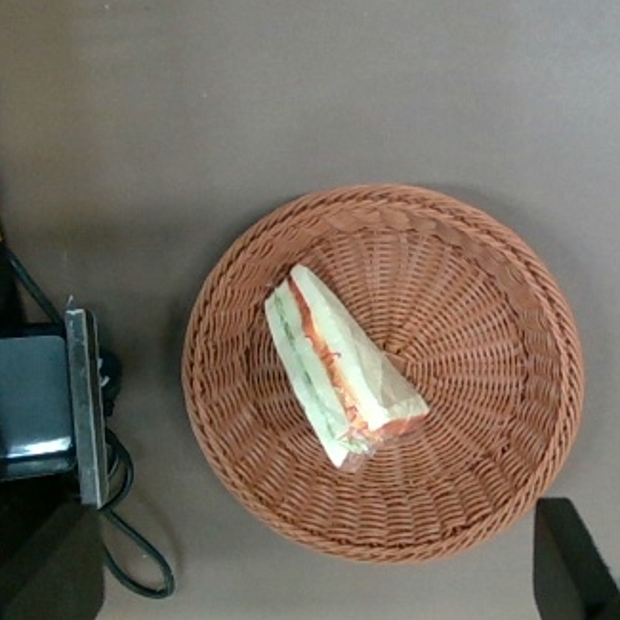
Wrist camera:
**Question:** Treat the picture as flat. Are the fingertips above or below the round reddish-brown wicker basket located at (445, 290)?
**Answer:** The fingertips appear below the round reddish-brown wicker basket located at (445, 290) in the picture.

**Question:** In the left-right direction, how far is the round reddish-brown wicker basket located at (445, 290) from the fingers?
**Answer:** 37 millimeters right, roughly.

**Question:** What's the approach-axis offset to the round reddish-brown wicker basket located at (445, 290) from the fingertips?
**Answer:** 396 millimeters forward.

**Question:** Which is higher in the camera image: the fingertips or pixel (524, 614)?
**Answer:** In the camera image, the fingertips appear higher than pixel (524, 614).

